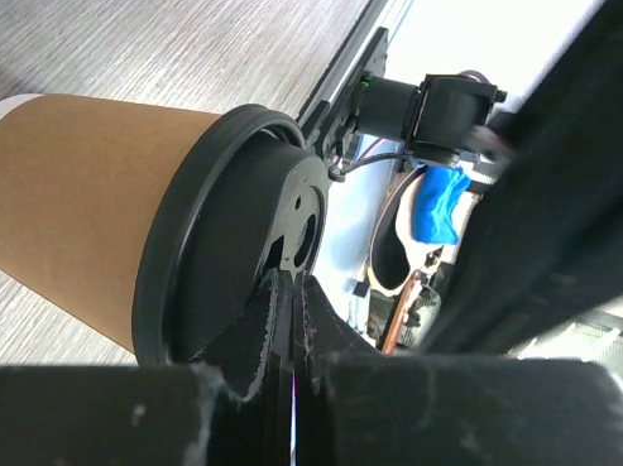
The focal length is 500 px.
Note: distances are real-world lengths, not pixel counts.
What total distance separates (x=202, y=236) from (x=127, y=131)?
1.67 inches

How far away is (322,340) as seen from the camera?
0.294ft

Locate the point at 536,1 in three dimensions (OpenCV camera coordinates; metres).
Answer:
(0.316, -0.325, 0.687)

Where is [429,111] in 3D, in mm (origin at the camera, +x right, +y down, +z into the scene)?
(115, -119, 485)

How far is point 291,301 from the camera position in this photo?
113 mm

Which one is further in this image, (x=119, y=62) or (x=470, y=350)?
(x=119, y=62)

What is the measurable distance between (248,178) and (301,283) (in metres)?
0.030

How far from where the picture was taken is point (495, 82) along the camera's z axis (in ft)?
2.666

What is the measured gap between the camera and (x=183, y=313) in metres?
0.120

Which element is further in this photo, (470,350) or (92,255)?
(470,350)

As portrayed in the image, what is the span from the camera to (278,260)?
0.471 ft

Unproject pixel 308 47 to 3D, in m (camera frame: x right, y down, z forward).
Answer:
(-0.002, -0.148, 0.389)

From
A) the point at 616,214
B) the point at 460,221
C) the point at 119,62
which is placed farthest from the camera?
the point at 460,221

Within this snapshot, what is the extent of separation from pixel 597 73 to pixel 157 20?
17.9cm

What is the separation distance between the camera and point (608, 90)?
0.354ft

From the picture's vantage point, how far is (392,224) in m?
0.949

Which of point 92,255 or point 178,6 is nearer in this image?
point 92,255

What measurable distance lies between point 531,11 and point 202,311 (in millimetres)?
753

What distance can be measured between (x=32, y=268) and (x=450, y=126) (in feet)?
1.355

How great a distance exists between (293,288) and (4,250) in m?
0.091

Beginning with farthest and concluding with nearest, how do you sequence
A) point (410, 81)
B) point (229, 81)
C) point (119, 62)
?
1. point (410, 81)
2. point (229, 81)
3. point (119, 62)

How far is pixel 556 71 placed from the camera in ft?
0.434

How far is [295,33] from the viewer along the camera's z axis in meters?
0.358
